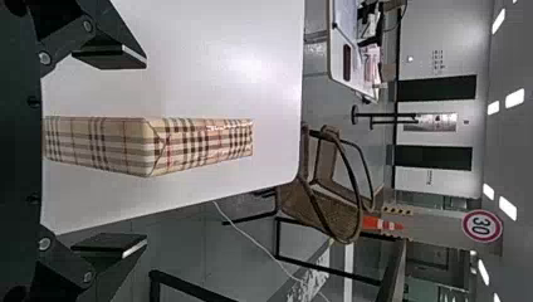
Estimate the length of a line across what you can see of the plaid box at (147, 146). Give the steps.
Physical size ≈ 2.9 cm
Opposite edges: (147, 176), (148, 119)
Apparent size = √((148 - 147)² + (176 - 119)²) = 57 px
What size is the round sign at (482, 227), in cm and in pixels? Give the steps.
Physical size ≈ 44.5 cm
Opposite edges: (482, 210), (482, 242)
Apparent size = 242 - 210 = 32 px
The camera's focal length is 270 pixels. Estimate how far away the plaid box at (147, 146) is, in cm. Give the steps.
Distance from the camera = focal length · physical size / apparent size = 270 · 2.9 / 57 = 13.7 cm
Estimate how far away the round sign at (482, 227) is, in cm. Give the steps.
Distance from the camera = focal length · physical size / apparent size = 270 · 44.5 / 32 = 375.5 cm
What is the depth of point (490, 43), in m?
7.793
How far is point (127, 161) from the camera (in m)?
0.141
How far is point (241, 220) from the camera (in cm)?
162.6
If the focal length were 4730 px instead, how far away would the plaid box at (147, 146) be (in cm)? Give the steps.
Distance from the camera = focal length · physical size / apparent size = 4730 · 2.9 / 57 = 240.6 cm
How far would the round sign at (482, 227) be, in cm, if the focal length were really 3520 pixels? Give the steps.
Distance from the camera = focal length · physical size / apparent size = 3520 · 44.5 / 32 = 4895.0 cm
